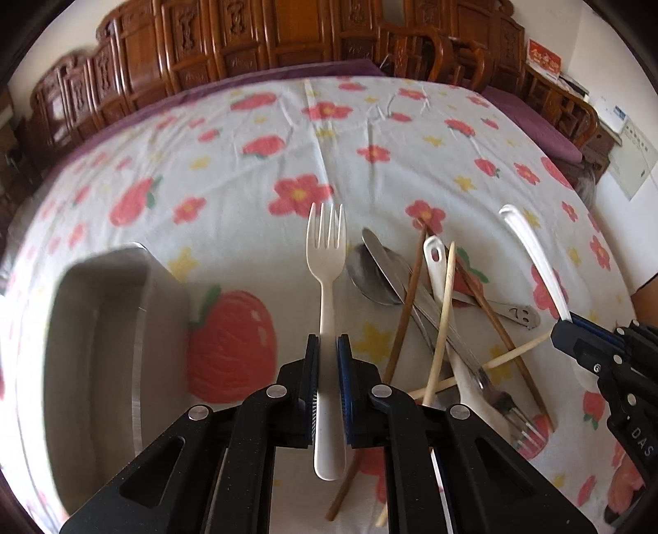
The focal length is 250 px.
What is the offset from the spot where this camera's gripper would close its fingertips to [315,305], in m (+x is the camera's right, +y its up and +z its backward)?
(-0.008, 0.018, -0.033)

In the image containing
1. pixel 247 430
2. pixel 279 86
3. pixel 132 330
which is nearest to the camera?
pixel 247 430

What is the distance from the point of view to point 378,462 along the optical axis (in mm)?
116

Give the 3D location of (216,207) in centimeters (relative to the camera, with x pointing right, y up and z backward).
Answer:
(-10.2, 6.6, -20.8)

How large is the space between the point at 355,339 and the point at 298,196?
131 millimetres

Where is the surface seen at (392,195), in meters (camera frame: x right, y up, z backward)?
(0.057, 0.074, -0.209)

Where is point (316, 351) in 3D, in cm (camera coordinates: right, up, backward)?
(-0.5, -3.1, -10.8)

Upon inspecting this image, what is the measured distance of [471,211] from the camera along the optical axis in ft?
0.67

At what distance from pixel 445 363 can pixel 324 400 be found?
88 millimetres

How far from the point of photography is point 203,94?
65.6cm

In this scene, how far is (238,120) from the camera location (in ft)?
0.96

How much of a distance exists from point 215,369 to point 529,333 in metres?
0.23

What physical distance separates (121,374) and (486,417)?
248 millimetres

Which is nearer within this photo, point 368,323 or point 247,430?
point 247,430

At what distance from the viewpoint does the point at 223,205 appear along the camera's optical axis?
0.686ft

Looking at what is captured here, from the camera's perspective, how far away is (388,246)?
0.604 ft

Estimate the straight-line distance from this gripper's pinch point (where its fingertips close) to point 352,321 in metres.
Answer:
0.03

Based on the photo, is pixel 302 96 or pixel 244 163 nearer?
pixel 244 163

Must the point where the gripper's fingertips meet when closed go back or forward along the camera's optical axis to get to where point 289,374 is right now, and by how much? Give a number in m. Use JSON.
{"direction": "back", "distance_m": 0.037}

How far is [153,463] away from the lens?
1.66 inches

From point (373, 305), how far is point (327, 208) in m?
0.09

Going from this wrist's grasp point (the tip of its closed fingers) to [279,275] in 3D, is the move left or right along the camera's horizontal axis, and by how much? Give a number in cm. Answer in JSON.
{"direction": "left", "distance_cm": 3.4}

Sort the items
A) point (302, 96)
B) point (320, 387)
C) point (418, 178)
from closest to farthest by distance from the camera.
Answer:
point (320, 387) → point (418, 178) → point (302, 96)

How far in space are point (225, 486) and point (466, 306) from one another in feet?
0.57

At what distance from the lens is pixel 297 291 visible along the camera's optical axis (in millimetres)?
169

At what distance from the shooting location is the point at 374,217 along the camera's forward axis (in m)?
0.20
